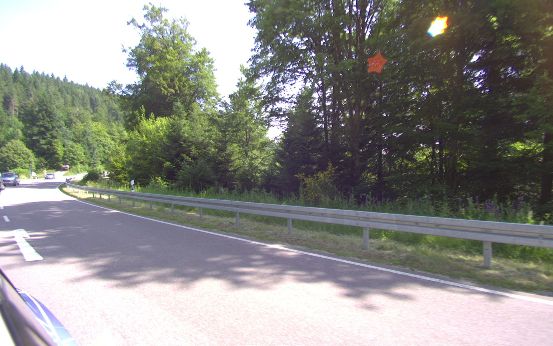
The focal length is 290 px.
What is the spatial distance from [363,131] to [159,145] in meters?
18.2

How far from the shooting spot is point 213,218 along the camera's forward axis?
1094 centimetres

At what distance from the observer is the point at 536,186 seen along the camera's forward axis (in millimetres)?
11029

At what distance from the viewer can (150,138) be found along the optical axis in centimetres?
2866

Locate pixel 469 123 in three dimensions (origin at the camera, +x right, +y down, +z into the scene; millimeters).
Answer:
(9174, -2205, 13380)

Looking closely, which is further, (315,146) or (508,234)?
(315,146)

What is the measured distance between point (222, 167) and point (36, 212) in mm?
11445

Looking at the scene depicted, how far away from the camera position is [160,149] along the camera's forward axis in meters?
30.1

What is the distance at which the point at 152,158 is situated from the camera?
27.0 metres

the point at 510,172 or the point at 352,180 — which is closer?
the point at 510,172

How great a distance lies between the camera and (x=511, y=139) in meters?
11.0

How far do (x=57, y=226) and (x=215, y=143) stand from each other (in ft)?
53.7

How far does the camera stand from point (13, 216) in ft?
38.0

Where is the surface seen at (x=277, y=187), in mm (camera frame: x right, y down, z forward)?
(361, 1013, 19731)

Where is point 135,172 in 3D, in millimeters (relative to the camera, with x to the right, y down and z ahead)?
(-13961, 10, 29334)

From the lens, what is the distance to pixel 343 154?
16315mm

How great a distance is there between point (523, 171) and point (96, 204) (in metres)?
20.2

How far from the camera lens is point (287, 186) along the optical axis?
60.3 ft

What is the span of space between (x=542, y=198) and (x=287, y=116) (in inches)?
538

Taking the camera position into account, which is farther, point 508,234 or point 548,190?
point 548,190

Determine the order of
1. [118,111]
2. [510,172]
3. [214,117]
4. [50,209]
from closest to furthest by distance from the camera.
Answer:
[510,172] → [50,209] → [118,111] → [214,117]

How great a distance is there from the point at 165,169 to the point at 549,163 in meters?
25.5

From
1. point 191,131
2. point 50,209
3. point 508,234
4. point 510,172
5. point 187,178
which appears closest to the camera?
point 508,234
